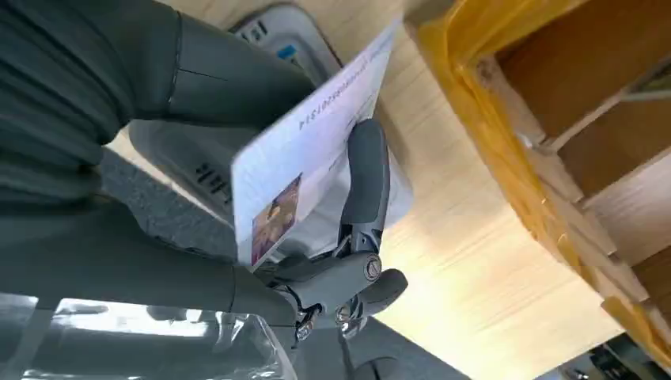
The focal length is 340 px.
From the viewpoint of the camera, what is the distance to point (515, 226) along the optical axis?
0.834 ft

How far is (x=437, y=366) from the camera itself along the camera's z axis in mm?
2119

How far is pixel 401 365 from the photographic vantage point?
2.02 meters
